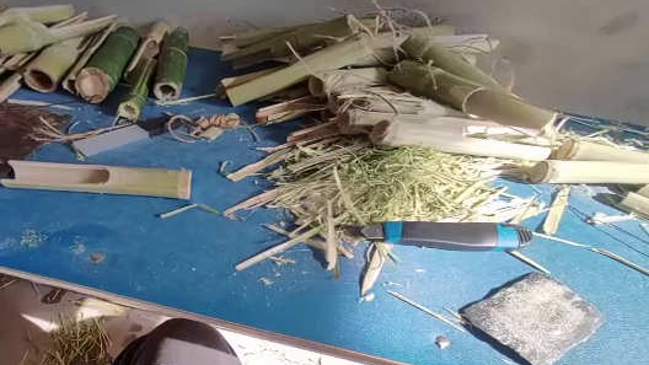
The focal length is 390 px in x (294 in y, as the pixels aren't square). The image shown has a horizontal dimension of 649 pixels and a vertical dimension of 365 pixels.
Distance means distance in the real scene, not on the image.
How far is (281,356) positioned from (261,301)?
3.074 ft

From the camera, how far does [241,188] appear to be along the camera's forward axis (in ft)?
1.311

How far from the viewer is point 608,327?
35.0 centimetres

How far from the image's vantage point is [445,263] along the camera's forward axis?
374 millimetres

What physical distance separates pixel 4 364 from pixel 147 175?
1050mm

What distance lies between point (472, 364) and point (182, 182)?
0.309 m

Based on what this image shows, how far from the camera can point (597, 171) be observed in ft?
1.728

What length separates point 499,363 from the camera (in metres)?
0.286

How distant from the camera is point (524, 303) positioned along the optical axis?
342 mm

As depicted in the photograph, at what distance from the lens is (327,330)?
0.274m

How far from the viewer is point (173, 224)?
0.336 meters

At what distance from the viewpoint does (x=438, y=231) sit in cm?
38.3

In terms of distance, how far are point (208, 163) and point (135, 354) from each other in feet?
1.299

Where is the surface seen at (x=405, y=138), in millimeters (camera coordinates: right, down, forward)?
(80, -56, 463)

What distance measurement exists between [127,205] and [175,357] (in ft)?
1.009

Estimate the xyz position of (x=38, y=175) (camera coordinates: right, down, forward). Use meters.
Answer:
(-0.264, -0.013, 0.329)

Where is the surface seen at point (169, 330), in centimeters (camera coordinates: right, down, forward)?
(-23.1, 29.0, 50.7)
